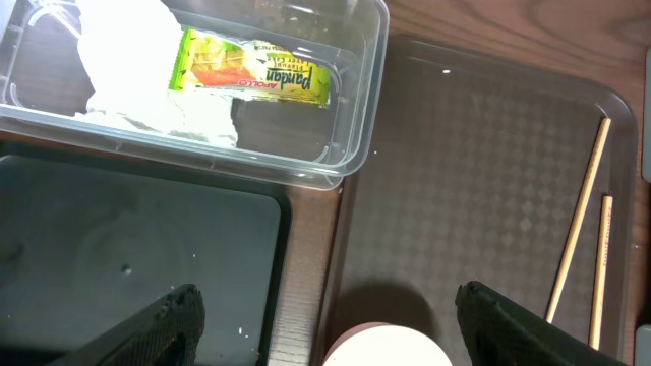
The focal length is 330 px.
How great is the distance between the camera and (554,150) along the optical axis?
34.9 centimetres

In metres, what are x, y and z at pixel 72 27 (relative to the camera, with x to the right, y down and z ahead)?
(-0.237, -0.145, 0.303)

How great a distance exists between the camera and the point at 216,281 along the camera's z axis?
0.296 meters

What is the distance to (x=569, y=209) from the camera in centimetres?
34.4

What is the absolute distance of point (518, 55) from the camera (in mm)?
360

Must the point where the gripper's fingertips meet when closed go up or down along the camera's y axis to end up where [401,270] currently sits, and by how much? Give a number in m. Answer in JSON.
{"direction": "down", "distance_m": 0.050}

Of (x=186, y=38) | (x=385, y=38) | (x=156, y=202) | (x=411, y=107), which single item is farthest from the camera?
(x=411, y=107)

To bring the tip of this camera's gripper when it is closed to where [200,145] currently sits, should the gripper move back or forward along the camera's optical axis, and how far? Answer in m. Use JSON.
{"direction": "forward", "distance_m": 0.140}

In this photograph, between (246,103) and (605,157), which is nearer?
(246,103)

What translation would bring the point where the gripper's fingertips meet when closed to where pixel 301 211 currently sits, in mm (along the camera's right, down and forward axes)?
(-24, -7, 217)

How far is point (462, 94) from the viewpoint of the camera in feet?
1.126

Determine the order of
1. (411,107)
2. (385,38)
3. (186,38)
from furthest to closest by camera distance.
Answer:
(411,107) → (186,38) → (385,38)

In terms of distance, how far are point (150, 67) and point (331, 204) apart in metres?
0.195

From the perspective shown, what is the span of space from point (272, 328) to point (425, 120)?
0.249 meters

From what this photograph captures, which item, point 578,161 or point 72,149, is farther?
point 578,161

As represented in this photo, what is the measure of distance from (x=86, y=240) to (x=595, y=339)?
0.494 m

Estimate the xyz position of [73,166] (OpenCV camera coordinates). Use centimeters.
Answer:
(-22.7, -1.6, 29.2)

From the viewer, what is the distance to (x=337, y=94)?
321 millimetres

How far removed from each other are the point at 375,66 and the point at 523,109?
0.704 feet

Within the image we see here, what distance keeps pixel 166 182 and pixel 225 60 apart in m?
0.122

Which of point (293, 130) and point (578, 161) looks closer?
point (293, 130)

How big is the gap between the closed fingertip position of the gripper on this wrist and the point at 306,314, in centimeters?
22.5

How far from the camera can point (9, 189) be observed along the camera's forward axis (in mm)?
284

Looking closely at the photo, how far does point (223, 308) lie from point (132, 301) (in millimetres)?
78

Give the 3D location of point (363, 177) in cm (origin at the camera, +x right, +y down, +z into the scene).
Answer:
(3.4, -0.6, 32.2)

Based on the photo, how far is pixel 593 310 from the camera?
33.3cm

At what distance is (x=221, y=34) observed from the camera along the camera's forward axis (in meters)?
0.308
